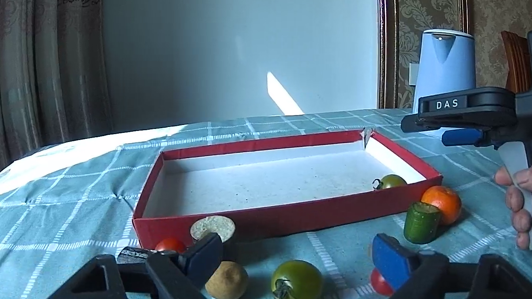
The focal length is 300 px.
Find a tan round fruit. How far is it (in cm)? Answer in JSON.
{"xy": [227, 280], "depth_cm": 17.6}
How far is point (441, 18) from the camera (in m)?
0.969
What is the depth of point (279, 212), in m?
0.242
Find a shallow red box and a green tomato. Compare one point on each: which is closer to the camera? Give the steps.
Shallow red box: pixel (267, 220), depth ≈ 24.2 cm
Green tomato: pixel (297, 283), depth ≈ 17.0 cm
Compare the depths: 17.0 < 24.2
Answer: green tomato
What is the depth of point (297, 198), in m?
0.321
